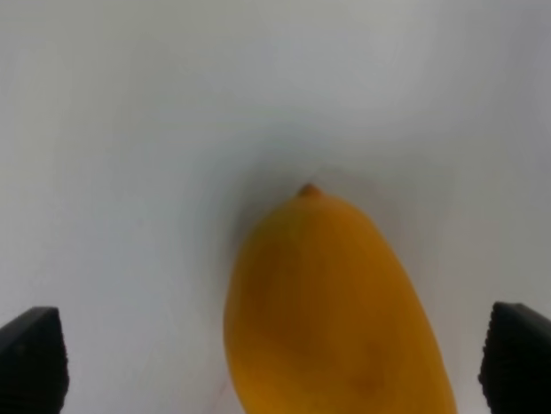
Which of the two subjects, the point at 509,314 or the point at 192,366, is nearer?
the point at 509,314

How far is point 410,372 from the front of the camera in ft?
0.52

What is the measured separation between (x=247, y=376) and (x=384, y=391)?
4.0cm

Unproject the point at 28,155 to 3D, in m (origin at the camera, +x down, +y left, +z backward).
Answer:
(-0.019, 0.090, -0.198)

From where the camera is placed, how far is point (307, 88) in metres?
0.22

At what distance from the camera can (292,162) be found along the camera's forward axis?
21.3cm

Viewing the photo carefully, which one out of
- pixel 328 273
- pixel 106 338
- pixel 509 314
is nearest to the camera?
pixel 509 314

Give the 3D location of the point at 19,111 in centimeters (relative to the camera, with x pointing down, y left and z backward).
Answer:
(-3.5, 9.4, -19.9)

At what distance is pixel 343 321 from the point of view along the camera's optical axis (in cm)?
15.3

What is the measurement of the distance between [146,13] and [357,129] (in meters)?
0.09

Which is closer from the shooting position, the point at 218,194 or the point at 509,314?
the point at 509,314

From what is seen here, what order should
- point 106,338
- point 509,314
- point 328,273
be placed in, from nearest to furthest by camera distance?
1. point 509,314
2. point 328,273
3. point 106,338

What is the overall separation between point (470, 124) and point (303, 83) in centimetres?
7.1

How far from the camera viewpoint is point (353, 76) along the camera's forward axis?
219 millimetres

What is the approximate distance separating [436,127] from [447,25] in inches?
1.68

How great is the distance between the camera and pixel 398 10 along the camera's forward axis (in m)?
0.22

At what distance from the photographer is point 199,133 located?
8.23 inches

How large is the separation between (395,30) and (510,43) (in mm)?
49

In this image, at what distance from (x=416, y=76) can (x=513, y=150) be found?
5.0 centimetres

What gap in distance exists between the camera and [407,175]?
8.61 inches

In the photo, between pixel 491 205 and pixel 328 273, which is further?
pixel 491 205

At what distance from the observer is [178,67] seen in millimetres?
210

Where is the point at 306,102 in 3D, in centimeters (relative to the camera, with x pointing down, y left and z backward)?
(-4.2, -1.2, -21.5)
